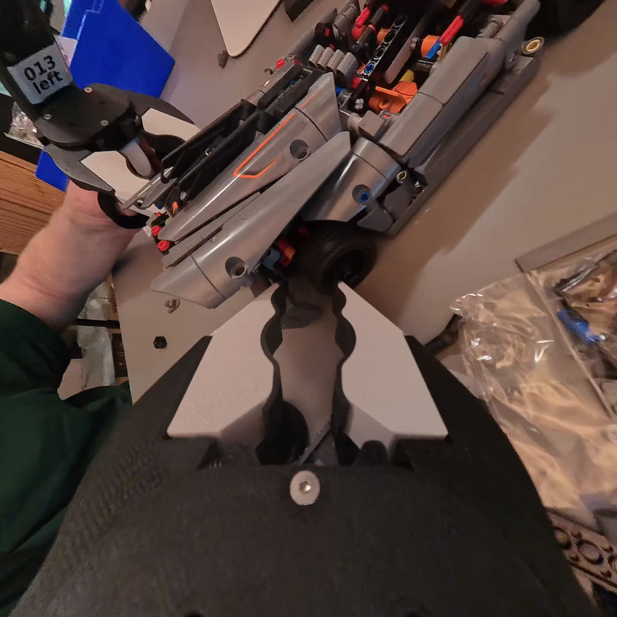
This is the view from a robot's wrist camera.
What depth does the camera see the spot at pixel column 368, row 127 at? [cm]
Approximately 11.7 cm.

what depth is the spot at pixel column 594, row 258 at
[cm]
It's about 10.8 cm away.

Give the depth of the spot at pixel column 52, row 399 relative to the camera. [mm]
356 mm from the camera.

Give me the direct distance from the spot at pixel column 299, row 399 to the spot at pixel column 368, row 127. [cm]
That's roughly 16.6 cm.

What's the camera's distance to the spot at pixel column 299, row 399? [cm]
The depth is 18.6 cm.

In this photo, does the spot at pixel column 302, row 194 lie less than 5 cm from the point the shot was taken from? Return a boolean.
false

